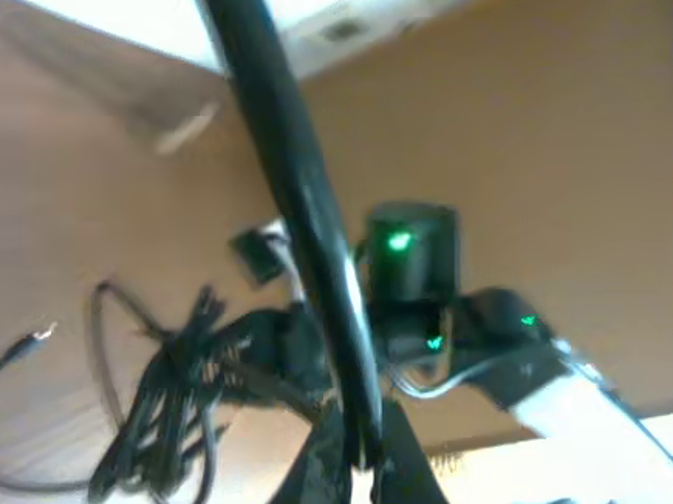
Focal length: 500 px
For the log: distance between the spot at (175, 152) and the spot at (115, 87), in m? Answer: 0.107
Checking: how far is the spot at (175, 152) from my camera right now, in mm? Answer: 690
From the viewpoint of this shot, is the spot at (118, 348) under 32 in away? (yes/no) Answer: yes
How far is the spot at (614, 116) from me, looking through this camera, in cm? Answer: 83.4
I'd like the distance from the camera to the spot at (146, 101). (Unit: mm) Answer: 664
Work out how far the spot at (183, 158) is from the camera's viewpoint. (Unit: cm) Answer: 70.1
